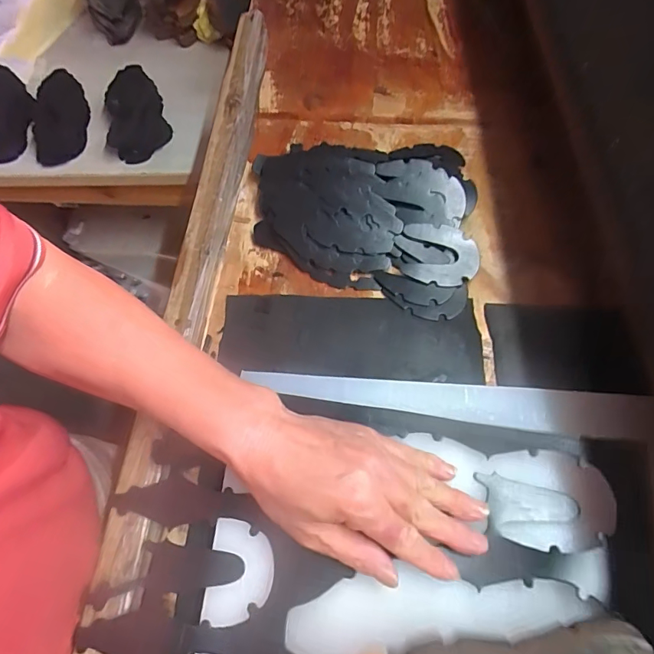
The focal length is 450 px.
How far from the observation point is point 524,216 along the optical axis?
1.610ft

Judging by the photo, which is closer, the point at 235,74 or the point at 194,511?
the point at 194,511

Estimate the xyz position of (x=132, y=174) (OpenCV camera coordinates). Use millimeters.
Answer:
(-348, -274, 801)

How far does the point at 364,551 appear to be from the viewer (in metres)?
0.289

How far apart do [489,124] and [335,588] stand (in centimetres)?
52.4

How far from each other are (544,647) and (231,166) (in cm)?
49.7

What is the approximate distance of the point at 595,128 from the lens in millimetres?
473

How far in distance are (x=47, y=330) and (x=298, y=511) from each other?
20.8 centimetres

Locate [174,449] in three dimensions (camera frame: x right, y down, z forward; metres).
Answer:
(-0.115, 0.092, 0.338)

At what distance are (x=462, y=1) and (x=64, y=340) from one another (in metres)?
0.816

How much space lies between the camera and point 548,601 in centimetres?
28.8

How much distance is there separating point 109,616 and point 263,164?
436 mm

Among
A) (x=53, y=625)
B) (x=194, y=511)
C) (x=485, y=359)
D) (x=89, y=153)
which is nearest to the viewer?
(x=53, y=625)

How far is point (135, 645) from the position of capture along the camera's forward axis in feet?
0.936

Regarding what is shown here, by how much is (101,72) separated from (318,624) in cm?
114.0

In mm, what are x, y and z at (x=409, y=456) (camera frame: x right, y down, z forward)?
(60, 94, 325)

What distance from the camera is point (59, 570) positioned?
0.923 feet

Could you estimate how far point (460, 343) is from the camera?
0.410 m

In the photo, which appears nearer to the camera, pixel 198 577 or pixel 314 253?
pixel 198 577

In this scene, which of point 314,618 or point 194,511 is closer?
point 314,618

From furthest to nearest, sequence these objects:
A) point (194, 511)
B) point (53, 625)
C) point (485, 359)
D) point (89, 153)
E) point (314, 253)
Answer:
point (89, 153) > point (314, 253) > point (485, 359) > point (194, 511) > point (53, 625)

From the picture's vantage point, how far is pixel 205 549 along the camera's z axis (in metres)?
0.313

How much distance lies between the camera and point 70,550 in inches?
11.70
